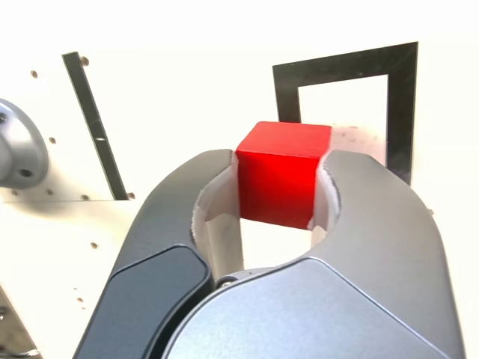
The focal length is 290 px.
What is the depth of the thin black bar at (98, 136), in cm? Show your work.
Actual span ~ 15.0 cm
Edges: (69, 53), (121, 200)
Span in the image = sqrt((121 - 69)**2 + (200 - 53)**2) = 156 px
Distance = focal length * actual span / span in the image = 290 * 15.0 / 156 = 27.9 cm
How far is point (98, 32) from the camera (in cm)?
24.9
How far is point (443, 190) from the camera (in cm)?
22.3
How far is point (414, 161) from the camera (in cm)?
22.1
